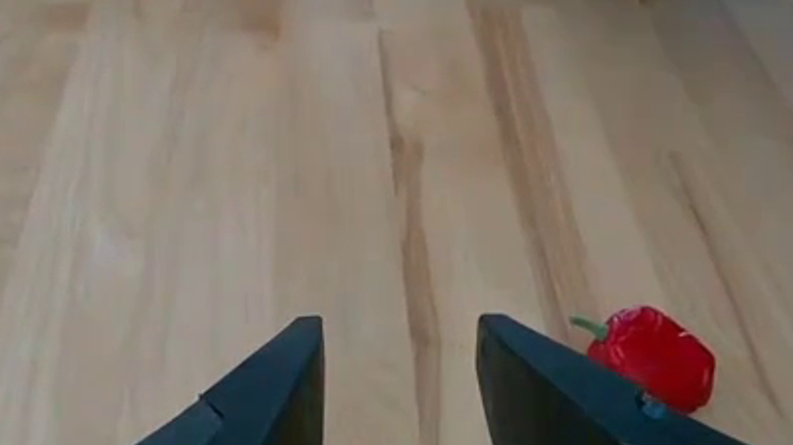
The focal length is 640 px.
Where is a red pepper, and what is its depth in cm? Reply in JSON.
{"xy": [643, 347], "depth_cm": 19.5}
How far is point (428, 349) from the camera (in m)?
0.213
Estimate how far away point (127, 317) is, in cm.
21.5
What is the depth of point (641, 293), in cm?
22.9
